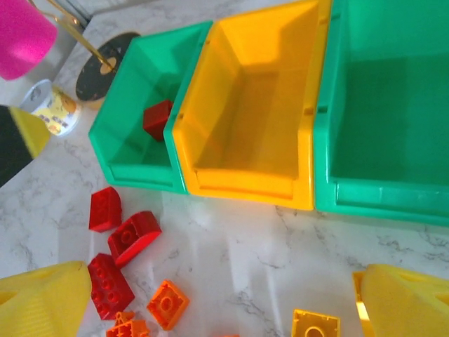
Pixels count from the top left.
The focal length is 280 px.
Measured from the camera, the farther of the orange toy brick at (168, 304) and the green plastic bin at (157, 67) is the green plastic bin.
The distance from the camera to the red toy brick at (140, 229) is 11.4 inches.
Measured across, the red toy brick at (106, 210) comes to 1.5 inches.
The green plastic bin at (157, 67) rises 3.1 inches from the table.
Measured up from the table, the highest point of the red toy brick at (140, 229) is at 0.9 inches.
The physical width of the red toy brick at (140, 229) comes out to 1.5 inches.
